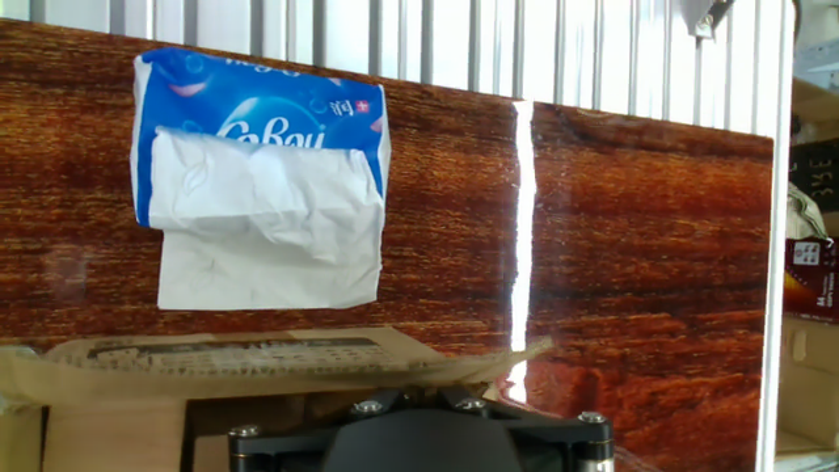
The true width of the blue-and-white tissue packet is 6 inches.
